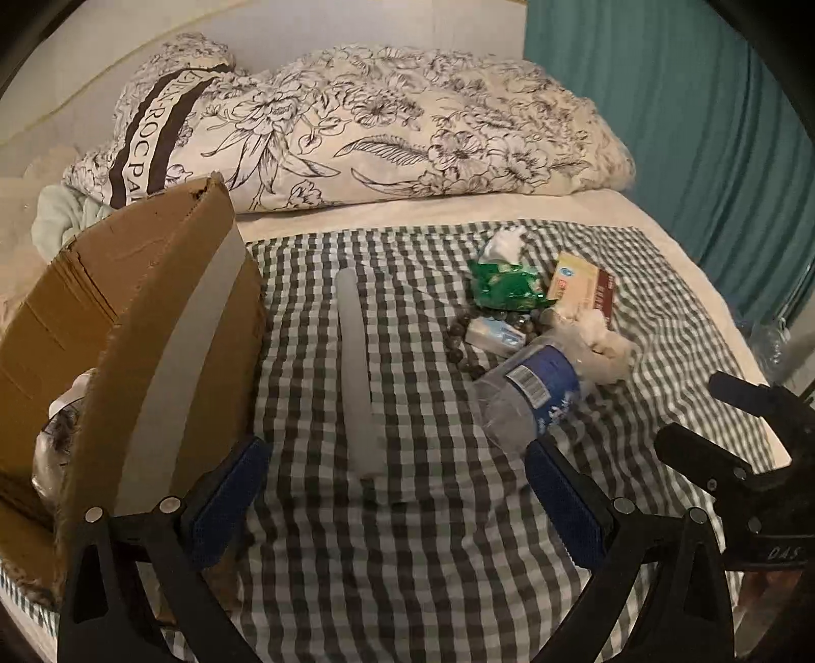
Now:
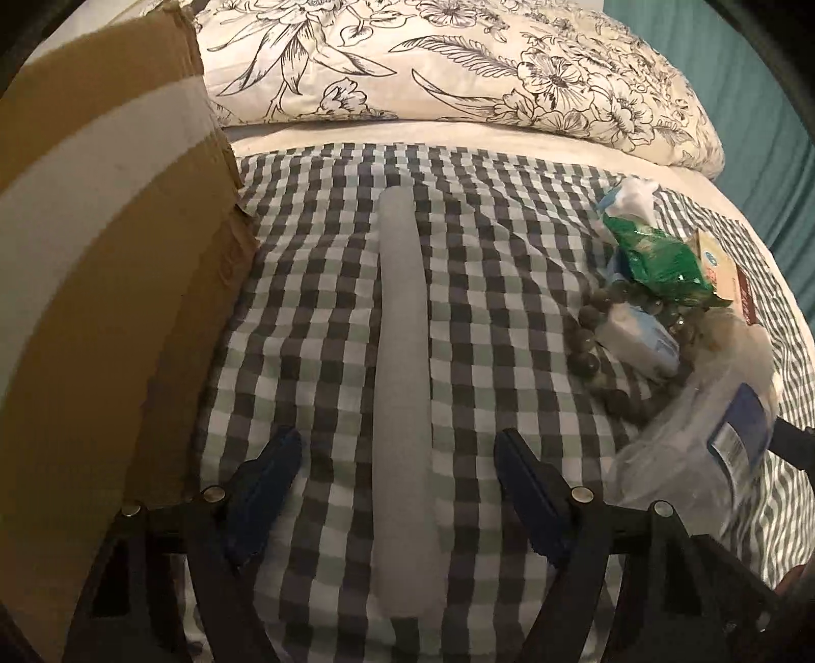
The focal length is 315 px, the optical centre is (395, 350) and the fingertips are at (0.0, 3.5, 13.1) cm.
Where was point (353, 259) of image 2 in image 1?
[324, 316]
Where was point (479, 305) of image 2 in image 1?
[394, 333]
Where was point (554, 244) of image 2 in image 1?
[444, 289]
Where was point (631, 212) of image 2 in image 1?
[495, 258]
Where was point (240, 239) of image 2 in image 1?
[261, 310]
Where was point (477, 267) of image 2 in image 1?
[393, 312]
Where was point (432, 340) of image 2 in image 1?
[369, 354]
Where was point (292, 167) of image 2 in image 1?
[278, 256]
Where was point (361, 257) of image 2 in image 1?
[329, 314]
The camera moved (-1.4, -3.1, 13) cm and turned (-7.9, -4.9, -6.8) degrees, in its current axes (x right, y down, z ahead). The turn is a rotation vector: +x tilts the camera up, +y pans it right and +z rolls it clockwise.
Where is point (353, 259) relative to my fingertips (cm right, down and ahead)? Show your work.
Match in image 1: (324, 316)
Lens distortion: small
With the camera's turn undone = (324, 316) rotated by (7.9, 4.9, 6.8) degrees = (357, 265)
Parallax in y = 265 - 259 = 6 px, too small to triangulate
Depth by eye ~ 16.2 cm
Right of the camera = (x - centre x) * depth / focal length = (353 - 395) * 16.2 / 315 = -2.2 cm
Down from the camera = (y - centre y) * depth / focal length = (259 - 350) * 16.2 / 315 = -4.7 cm
Offset = (right, down, depth) - fingertips = (-2.2, -4.7, 16.2) - (0.0, 3.5, 13.1) = (-2.2, -8.2, 3.1) cm
Would closing now pinch that exact spot? no
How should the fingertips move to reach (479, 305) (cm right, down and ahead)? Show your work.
Match in image 1: (394, 333)
Lens distortion: too large to triangulate
Depth by eye ~ 14.7 cm
Right of the camera = (x - centre x) * depth / focal length = (479 - 395) * 14.7 / 315 = 3.9 cm
Down from the camera = (y - centre y) * depth / focal length = (305 - 350) * 14.7 / 315 = -2.1 cm
Offset = (right, down, depth) - fingertips = (3.9, -2.1, 14.7) - (0.0, 3.5, 13.1) = (3.9, -5.6, 1.6) cm
Would closing now pinch that exact spot? no
